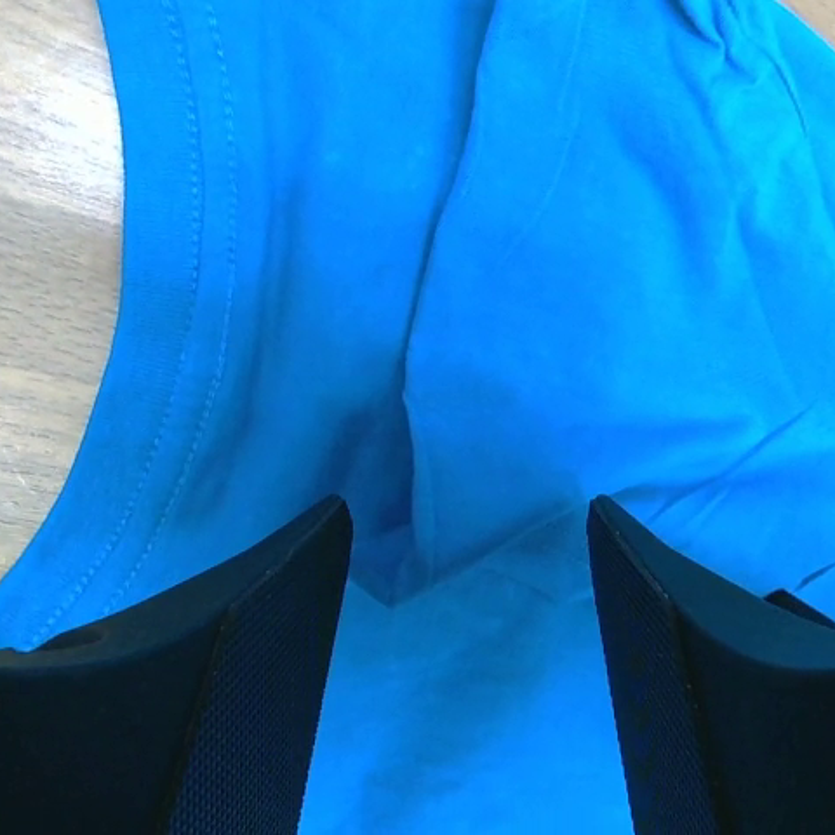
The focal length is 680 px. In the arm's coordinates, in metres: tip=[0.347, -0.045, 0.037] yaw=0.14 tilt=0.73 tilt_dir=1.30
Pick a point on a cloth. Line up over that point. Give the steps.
Cloth: at (482, 265)
Where the gripper would land: (436, 468)
Offset right in the picture ~ 0.013 m
Offset up in the picture ~ 0.050 m
Picture right, in the arm's axes = (cos(yaw), sin(yaw)) = (cos(0.14), sin(0.14)) = (0.990, 0.140)
Picture up, in the arm's axes = (-sin(yaw), cos(yaw)) = (-0.140, 0.990)
Move = offset right * picture right + offset up * picture up = 0.013 * (0.990, 0.140) + 0.050 * (-0.140, 0.990) = (0.006, 0.051) m
Target = tip + move = (0.347, -0.045) + (0.006, 0.051) = (0.353, 0.006) m
Distance to move = sqrt(0.006**2 + 0.051**2) = 0.051 m
Lined up to begin with (within 0.02 m)? 0.051 >= 0.02, so no
